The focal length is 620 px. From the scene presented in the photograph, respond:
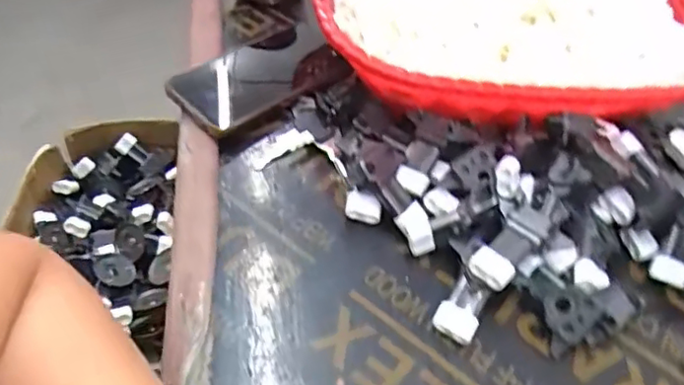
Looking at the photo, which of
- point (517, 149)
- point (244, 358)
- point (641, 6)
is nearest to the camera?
point (244, 358)

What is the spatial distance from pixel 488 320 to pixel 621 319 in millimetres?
83

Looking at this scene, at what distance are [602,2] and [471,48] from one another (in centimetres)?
12.5

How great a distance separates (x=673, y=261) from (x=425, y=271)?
0.177 metres

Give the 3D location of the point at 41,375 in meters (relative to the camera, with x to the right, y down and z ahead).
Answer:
(-0.134, 0.082, 0.275)

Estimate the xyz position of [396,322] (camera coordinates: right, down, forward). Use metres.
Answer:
(0.036, 0.086, 0.423)

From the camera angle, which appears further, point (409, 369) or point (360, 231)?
point (360, 231)

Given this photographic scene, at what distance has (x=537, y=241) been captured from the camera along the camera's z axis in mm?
430

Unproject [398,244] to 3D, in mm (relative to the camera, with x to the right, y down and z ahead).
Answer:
(41, 37, 459)

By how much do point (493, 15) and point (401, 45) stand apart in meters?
0.093

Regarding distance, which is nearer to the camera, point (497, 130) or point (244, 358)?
point (244, 358)

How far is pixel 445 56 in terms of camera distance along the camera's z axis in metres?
0.556

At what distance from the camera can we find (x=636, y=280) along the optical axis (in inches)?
18.55

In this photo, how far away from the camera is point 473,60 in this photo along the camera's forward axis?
55.7cm

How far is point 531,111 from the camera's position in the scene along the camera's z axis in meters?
0.475

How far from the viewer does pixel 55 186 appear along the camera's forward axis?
71.1 centimetres

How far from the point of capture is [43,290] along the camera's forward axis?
32.5cm

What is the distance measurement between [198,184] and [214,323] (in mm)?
104

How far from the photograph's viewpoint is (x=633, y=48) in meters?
0.542

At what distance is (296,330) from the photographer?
1.331 feet

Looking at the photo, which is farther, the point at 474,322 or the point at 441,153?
the point at 441,153

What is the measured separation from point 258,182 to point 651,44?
0.356 meters

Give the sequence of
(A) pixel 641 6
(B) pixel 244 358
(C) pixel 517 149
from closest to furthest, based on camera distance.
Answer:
(B) pixel 244 358, (C) pixel 517 149, (A) pixel 641 6
